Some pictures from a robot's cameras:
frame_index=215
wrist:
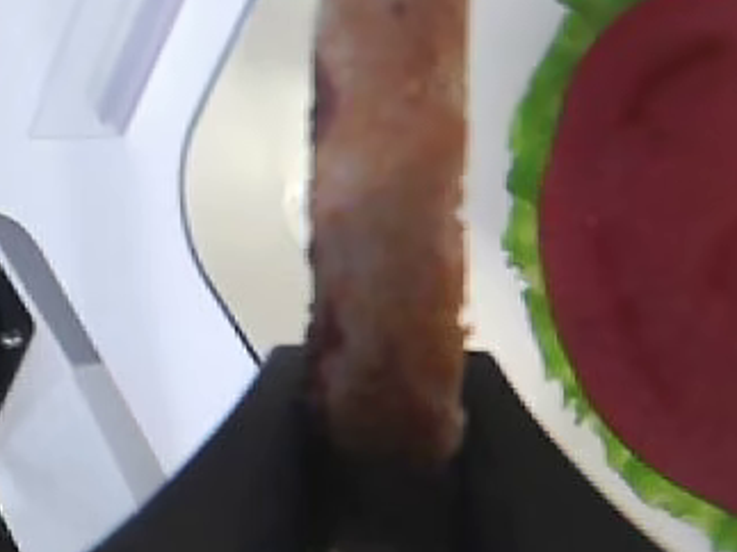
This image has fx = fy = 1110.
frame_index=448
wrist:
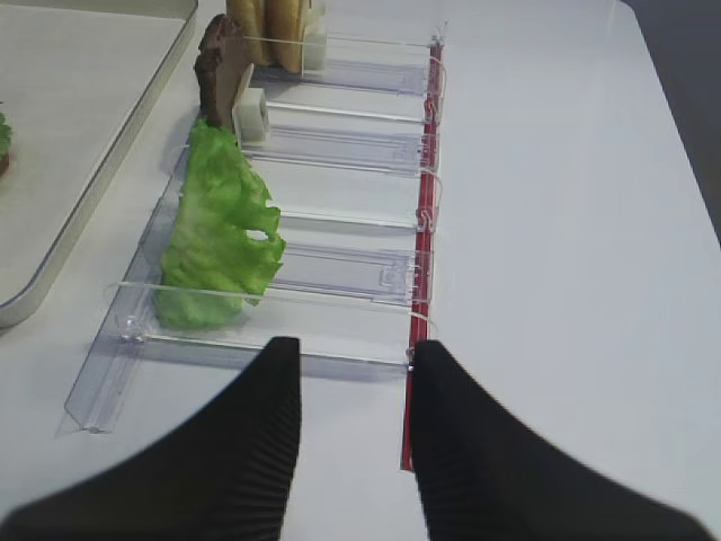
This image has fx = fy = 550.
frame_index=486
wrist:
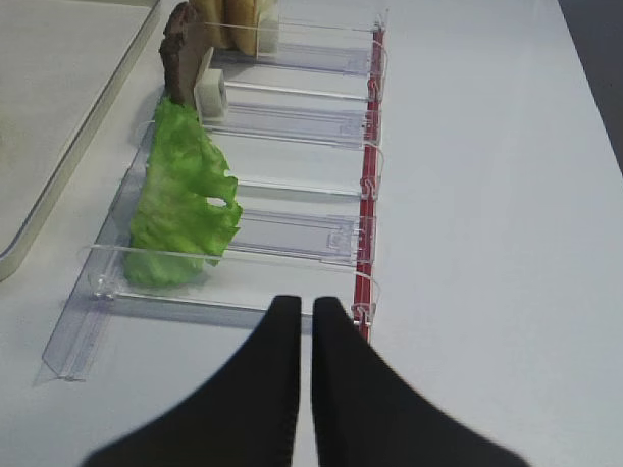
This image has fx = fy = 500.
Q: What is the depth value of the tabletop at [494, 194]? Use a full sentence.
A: From the look of it, the tabletop at [494, 194] is 38.8 centimeters from the camera.
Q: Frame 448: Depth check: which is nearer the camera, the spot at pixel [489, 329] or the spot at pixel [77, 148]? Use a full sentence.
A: Depth-wise, of the spot at pixel [489, 329] and the spot at pixel [77, 148], the nearer is the spot at pixel [489, 329].
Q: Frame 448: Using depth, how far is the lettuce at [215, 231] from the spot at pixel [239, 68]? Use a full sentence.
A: The spot at pixel [239, 68] lies at a distance from the lettuce at [215, 231] of about 14.4 centimeters.
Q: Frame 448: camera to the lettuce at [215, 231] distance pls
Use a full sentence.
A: Seen from the camera, the lettuce at [215, 231] lies at a depth of 29.8 centimeters.
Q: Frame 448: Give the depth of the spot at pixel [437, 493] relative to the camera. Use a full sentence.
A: The z-distance from the camera to the spot at pixel [437, 493] is 9.3 centimeters.
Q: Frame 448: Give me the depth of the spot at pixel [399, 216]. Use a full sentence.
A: The camera is separated from the spot at pixel [399, 216] by 38.9 centimeters.
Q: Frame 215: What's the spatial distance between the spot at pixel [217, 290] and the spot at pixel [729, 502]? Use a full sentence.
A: Between the spot at pixel [217, 290] and the spot at pixel [729, 502], the distance is 13.8 centimeters.
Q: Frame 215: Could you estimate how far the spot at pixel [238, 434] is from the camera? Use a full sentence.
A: The spot at pixel [238, 434] lies at roughly 9.7 centimeters from the camera.
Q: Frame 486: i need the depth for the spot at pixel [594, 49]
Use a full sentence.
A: The image puts the spot at pixel [594, 49] at a depth of 55.9 centimeters.
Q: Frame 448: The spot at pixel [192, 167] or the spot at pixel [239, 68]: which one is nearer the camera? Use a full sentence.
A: The spot at pixel [192, 167] and the spot at pixel [239, 68] differ in depth, and the closer of them is the spot at pixel [192, 167].
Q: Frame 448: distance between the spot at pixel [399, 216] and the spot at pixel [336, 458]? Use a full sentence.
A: The direct distance between the spot at pixel [399, 216] and the spot at pixel [336, 458] works out to 17.3 centimeters.
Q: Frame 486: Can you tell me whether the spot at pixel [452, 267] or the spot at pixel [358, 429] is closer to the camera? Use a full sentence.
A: Comparing how far the spot at pixel [452, 267] and the spot at pixel [358, 429] are from the camera, the nearer is the spot at pixel [358, 429].
